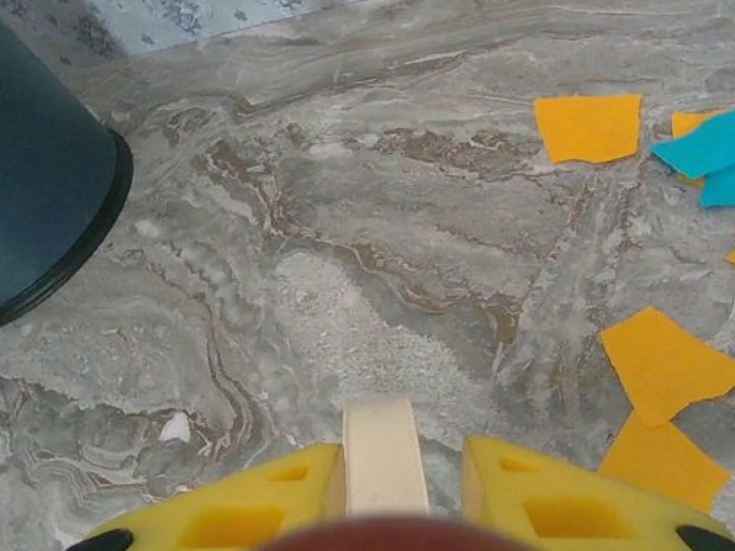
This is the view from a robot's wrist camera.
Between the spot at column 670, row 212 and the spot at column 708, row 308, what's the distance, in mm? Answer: 61 mm
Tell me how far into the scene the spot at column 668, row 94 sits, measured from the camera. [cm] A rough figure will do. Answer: 35 cm
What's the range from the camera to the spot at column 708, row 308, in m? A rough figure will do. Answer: 0.27 m
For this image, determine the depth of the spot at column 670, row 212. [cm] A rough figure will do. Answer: 30 cm
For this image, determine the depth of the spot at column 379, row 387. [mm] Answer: 311 mm
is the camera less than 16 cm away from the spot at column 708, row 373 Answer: No
